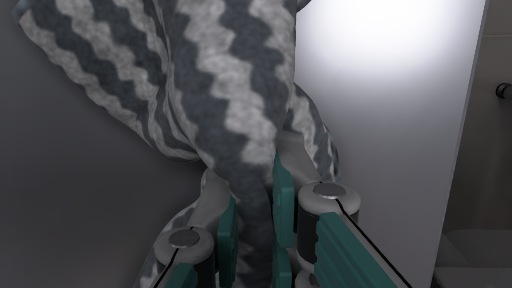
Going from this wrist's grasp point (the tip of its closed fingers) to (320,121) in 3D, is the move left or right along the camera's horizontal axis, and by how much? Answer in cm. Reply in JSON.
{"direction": "right", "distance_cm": 2.7}

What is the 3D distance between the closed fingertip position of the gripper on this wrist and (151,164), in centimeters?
6.7

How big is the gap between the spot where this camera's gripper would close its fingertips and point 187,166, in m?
0.055

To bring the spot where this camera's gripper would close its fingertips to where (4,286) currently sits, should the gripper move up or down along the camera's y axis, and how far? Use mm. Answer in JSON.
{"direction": "down", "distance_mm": 54}

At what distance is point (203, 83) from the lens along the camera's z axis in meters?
0.103

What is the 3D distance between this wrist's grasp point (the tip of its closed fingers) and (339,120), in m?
0.062

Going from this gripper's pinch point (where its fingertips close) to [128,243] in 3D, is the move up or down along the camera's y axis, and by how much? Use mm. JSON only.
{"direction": "down", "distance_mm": 29}

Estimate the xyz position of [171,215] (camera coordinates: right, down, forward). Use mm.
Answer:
(-42, 35, 181)

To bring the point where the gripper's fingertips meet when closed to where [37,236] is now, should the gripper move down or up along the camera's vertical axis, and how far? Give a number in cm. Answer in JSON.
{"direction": "down", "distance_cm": 2.5}

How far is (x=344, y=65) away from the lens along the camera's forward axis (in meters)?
0.157

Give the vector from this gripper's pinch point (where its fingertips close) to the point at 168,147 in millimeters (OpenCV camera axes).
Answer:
(-32, -21, 9)

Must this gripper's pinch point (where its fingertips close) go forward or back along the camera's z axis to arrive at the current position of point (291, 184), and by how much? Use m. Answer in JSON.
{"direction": "back", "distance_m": 0.034}

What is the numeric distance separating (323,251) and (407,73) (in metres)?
0.108

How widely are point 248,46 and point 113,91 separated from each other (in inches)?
2.55

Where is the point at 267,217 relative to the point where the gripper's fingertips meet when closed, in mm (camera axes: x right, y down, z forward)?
(4, 1, -17)

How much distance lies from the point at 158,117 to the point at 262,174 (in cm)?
5.1

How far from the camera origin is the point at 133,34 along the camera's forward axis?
0.428 feet

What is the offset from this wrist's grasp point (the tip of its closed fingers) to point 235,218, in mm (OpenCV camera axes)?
(-6, 0, -21)

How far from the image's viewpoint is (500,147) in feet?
3.512

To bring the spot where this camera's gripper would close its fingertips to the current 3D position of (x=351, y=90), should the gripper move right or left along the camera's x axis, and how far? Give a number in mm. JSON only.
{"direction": "right", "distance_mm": 42}
